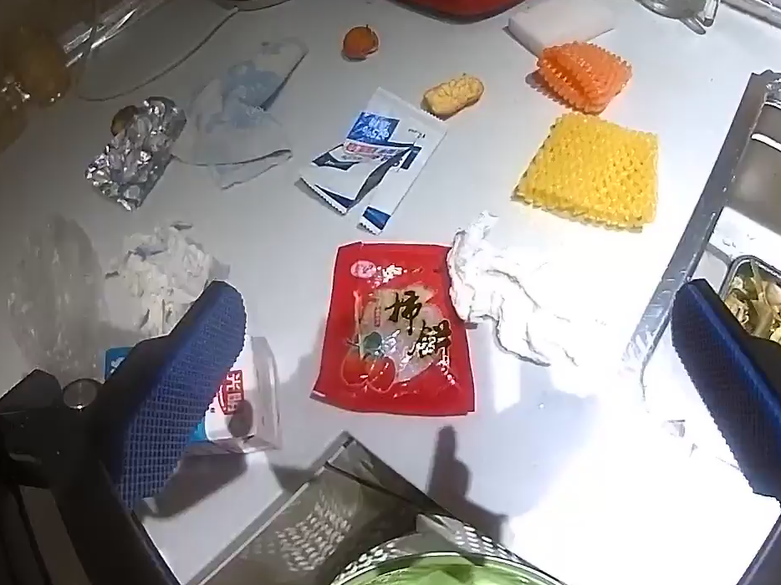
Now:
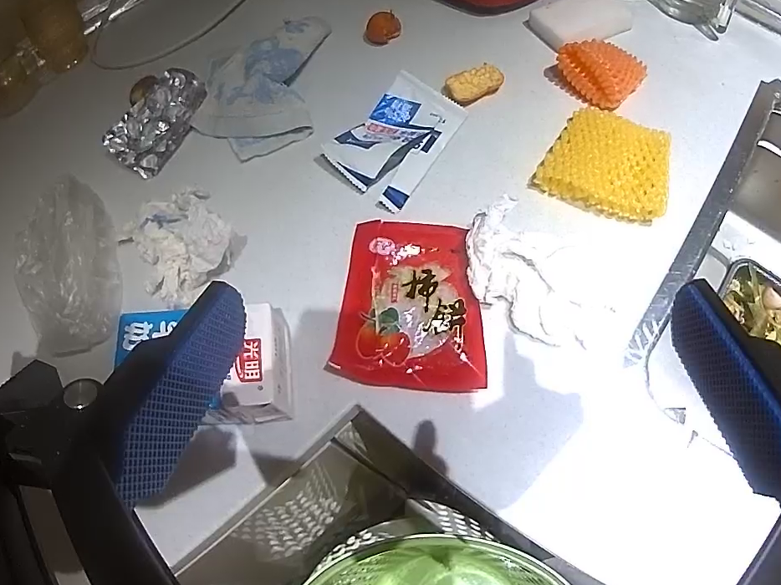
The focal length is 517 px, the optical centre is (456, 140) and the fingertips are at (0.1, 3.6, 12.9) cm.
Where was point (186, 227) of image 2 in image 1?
[167, 260]
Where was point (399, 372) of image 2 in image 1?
[385, 398]
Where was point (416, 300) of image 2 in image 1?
[400, 323]
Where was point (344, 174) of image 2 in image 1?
[324, 196]
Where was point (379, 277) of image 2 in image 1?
[361, 301]
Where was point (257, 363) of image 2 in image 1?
[239, 396]
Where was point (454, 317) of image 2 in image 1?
[439, 339]
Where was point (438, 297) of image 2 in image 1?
[422, 319]
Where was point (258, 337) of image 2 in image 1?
[240, 369]
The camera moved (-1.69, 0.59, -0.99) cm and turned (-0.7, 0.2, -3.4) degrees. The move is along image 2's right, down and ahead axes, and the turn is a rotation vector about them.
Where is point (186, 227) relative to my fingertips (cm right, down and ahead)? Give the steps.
Match in image 1: (167, 260)
Lens distortion: too large to triangulate
Depth by eye ~ 31.8 cm
Right of the camera ~ -18.7 cm
Down from the camera ~ 6.0 cm
From the fingertips = (right, down, depth) - fingertips = (-18.7, 6.0, 31.8) - (0.1, 3.6, 12.9) = (-18.8, 2.4, 18.9) cm
Between the fingers? no
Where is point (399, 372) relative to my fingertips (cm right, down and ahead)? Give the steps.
Match in image 1: (385, 398)
Lens distortion: too large to triangulate
Depth by eye ~ 28.3 cm
Right of the camera ~ -3.4 cm
Down from the camera ~ 13.7 cm
From the fingertips = (right, down, depth) - fingertips = (-3.4, 13.7, 28.3) - (0.1, 3.6, 12.9) = (-3.5, 10.1, 15.4) cm
Between the fingers? no
